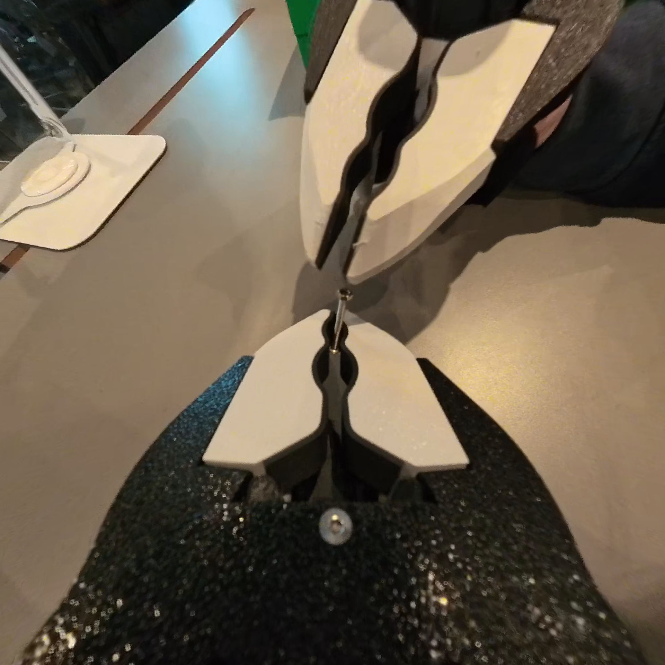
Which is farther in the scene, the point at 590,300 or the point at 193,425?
the point at 590,300

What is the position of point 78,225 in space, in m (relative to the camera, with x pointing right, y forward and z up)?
(-0.244, 0.267, 0.102)

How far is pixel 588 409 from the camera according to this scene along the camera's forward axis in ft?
0.438

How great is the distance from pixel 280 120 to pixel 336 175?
10.70 inches

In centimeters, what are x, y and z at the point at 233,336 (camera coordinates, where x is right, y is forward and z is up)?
(-6.6, 18.6, -0.3)

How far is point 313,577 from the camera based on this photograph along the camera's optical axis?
44 millimetres

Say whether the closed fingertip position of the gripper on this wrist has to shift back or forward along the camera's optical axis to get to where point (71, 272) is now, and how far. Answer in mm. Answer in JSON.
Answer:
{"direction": "forward", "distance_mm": 100}

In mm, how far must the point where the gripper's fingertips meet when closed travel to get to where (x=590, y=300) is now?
145

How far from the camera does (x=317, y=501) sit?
136mm

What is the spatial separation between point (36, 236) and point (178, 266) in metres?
0.175

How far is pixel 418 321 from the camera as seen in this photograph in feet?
0.553

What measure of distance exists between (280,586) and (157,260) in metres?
0.254

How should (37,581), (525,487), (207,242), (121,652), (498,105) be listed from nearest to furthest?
1. (121,652)
2. (525,487)
3. (498,105)
4. (37,581)
5. (207,242)

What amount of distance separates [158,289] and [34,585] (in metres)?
0.179

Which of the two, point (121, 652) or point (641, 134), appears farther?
point (641, 134)

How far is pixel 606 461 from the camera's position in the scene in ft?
0.406

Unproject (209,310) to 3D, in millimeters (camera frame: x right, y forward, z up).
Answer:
(-88, 199, 16)

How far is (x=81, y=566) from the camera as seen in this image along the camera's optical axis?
0.140m

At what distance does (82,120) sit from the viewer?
383 mm

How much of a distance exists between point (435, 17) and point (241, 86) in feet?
1.128

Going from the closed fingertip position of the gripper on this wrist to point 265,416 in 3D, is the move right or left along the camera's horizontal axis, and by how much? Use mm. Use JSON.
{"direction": "left", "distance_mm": 18}

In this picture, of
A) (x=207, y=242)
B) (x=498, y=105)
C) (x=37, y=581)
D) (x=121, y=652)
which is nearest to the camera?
(x=121, y=652)

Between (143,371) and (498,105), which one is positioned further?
(143,371)

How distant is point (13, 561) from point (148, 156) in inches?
13.76

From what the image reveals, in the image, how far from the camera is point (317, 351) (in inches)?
3.88

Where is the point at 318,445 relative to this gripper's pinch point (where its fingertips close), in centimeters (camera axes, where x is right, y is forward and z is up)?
(-0.4, -7.3, -3.8)

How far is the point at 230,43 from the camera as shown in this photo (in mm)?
415
